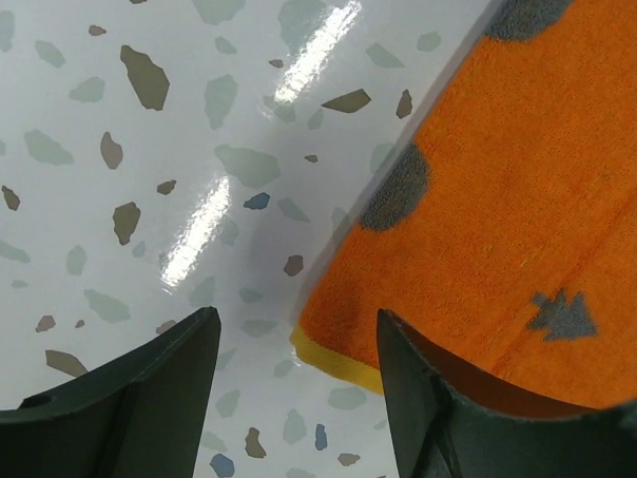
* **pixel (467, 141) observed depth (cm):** 16.0
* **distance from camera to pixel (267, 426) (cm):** 20.3
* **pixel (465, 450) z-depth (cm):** 6.2
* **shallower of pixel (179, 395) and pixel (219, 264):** pixel (179, 395)
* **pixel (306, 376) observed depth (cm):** 19.5
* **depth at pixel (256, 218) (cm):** 17.4
